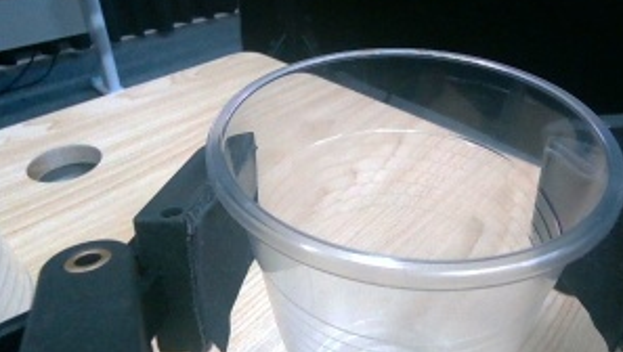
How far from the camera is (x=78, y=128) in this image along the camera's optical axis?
1.325 feet

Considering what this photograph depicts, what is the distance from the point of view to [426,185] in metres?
0.133

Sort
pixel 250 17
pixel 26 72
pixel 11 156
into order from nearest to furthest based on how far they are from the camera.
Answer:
pixel 11 156 → pixel 250 17 → pixel 26 72

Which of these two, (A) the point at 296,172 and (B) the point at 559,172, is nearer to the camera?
(B) the point at 559,172

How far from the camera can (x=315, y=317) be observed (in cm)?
7.4

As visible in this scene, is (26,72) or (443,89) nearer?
(443,89)

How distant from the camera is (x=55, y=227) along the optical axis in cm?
30.6

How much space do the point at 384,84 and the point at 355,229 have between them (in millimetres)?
46

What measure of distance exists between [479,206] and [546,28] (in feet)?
3.046

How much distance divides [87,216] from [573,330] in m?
0.303

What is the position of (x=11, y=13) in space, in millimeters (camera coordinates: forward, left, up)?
(1439, 900, 493)

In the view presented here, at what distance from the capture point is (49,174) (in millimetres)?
376

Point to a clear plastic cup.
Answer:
[405, 216]

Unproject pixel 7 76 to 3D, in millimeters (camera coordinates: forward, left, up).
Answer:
(1856, 1168, 388)

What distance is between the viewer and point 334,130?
4.85 inches

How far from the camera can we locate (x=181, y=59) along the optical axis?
6.578ft

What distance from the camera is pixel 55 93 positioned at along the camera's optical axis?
1.763 m
